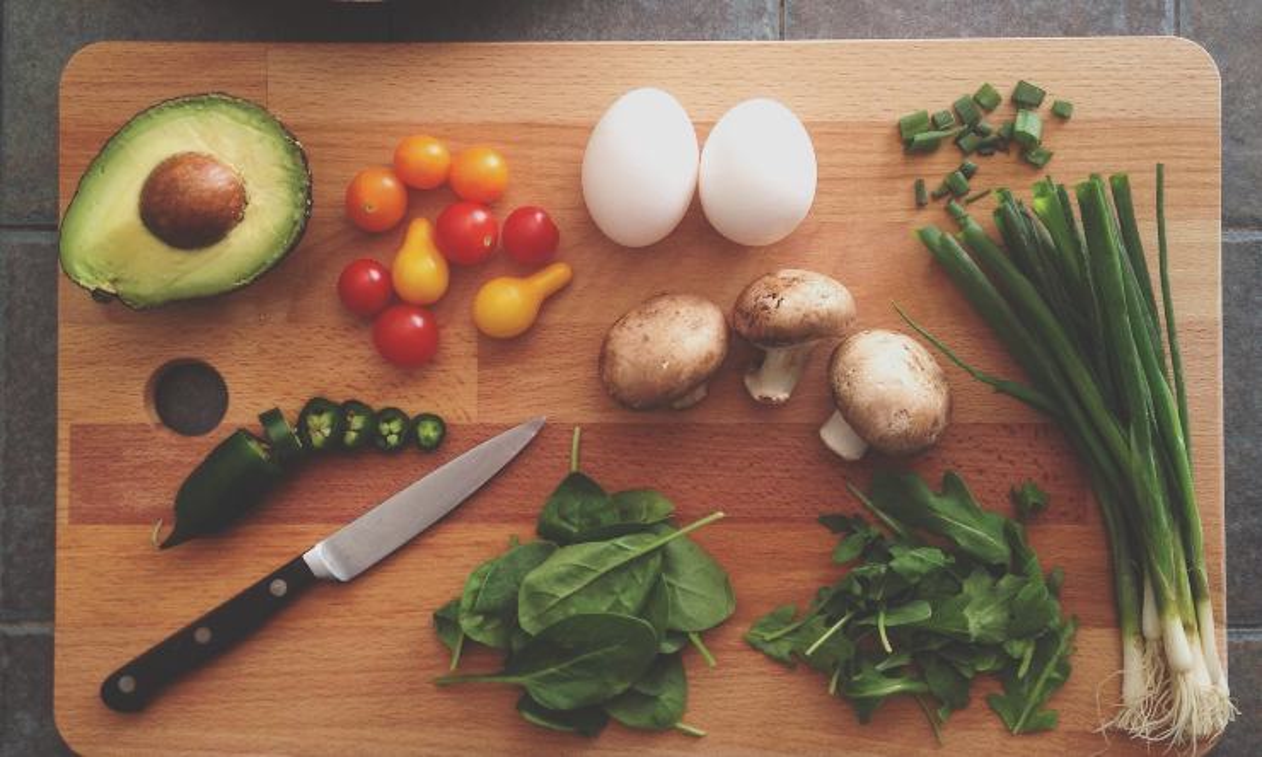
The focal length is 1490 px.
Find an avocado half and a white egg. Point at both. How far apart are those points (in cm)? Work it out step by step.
Avocado half: at (186, 203), depth ≈ 50.9 cm
White egg: at (640, 167), depth ≈ 52.4 cm
Gap in the image plane ≈ 15.5 cm
Depth gap = 52.4 − 50.9 = 1.5 cm
Total distance = √(gap in the image plane² + depth gap²) = √(15.5² + 1.5²) = 15.6 cm
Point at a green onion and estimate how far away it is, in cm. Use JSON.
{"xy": [1109, 425], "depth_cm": 54.1}
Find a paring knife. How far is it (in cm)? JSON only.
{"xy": [312, 568], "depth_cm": 55.7}
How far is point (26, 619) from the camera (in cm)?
60.0
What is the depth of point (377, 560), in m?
0.561
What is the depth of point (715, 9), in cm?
59.4
